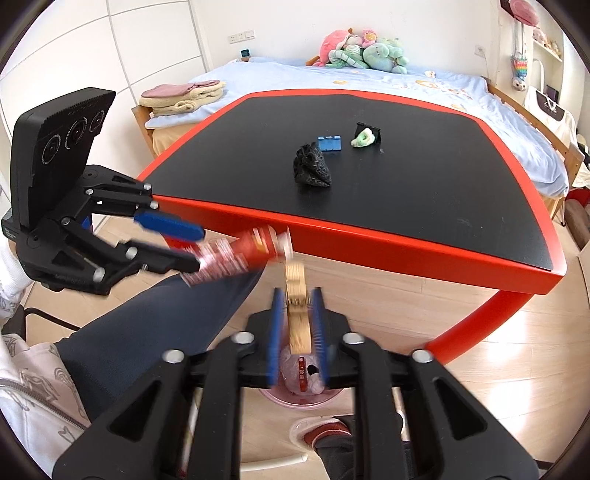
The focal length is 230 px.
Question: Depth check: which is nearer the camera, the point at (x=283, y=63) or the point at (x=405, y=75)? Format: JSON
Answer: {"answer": "point at (x=405, y=75)"}

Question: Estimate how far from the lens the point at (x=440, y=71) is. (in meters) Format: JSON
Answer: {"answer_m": 0.977}

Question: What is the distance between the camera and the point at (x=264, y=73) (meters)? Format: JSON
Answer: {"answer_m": 1.014}

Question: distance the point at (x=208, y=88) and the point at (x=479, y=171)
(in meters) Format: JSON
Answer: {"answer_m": 0.979}

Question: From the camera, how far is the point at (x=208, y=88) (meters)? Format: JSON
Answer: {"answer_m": 0.755}

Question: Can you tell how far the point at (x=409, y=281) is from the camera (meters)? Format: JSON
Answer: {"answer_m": 0.657}

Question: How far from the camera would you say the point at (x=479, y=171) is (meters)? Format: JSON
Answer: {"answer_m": 0.246}

